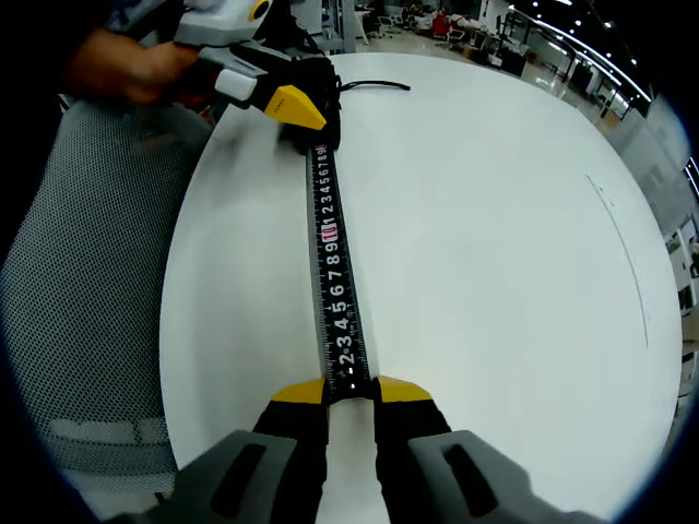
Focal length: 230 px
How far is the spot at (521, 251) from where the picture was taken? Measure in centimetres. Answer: 15.9 cm.
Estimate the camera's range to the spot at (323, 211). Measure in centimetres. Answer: About 15.8 cm.
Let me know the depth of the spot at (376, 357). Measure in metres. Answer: Maybe 0.134 m.
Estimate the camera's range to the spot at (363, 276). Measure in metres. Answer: I'd estimate 0.154 m.
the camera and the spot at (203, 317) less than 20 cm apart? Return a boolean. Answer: true
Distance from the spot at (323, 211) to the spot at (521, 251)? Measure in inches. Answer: Just about 6.5 in.
